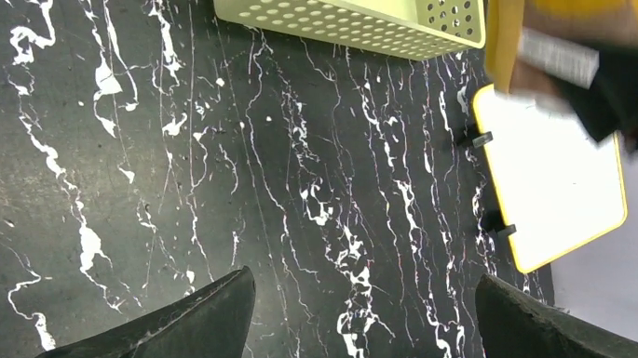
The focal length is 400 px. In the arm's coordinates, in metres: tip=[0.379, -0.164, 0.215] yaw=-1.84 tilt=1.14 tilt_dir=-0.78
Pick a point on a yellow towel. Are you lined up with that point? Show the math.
Yellow towel: at (614, 20)
Where the gripper would land if it went straight down: (163, 260)
Error right in the picture ~ 0.148 m
Error up in the picture ~ 0.139 m
Picture right, in the arm's axes = (cos(yaw), sin(yaw)) = (cos(-1.84), sin(-1.84)) = (-0.266, -0.964)
Picture up, in the arm's axes = (-sin(yaw), cos(yaw)) = (0.964, -0.266)
Move = error right * picture right + error up * picture up = 0.148 * (-0.266, -0.964) + 0.139 * (0.964, -0.266) = (0.095, -0.180) m
Goal = tip + move = (0.379, -0.164) + (0.095, -0.180) = (0.474, -0.344) m
Distance to move = sqrt(0.095**2 + (-0.180)**2) = 0.204 m
Lined up (within 0.02 m)? 0.204 >= 0.02, so no
